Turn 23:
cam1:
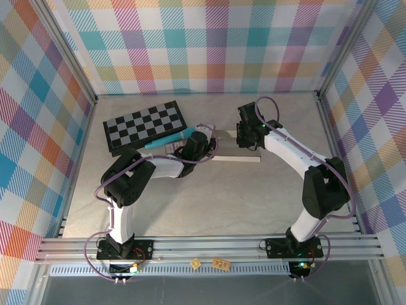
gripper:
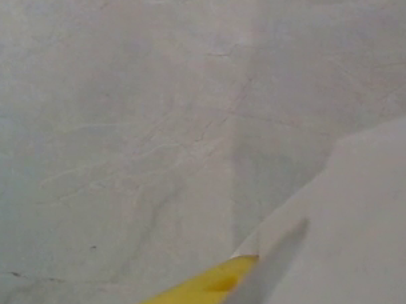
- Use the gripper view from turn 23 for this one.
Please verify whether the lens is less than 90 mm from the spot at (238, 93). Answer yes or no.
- no
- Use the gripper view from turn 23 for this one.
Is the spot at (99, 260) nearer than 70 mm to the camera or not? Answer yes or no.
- no
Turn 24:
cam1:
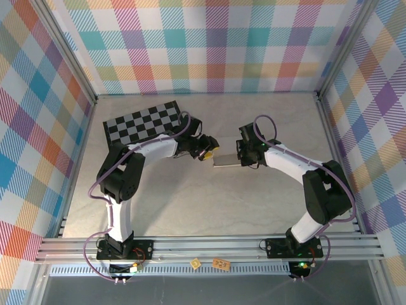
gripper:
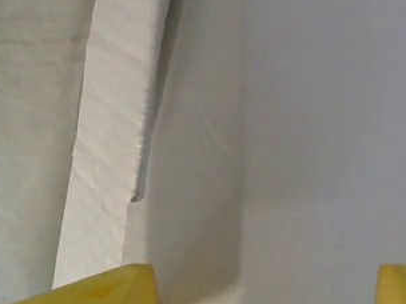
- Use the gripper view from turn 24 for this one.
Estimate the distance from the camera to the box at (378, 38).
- The box at (378, 38) is at a depth of 124 mm.
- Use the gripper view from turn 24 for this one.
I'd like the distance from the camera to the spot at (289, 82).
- The z-distance from the camera to the spot at (289, 82) is 104 mm.
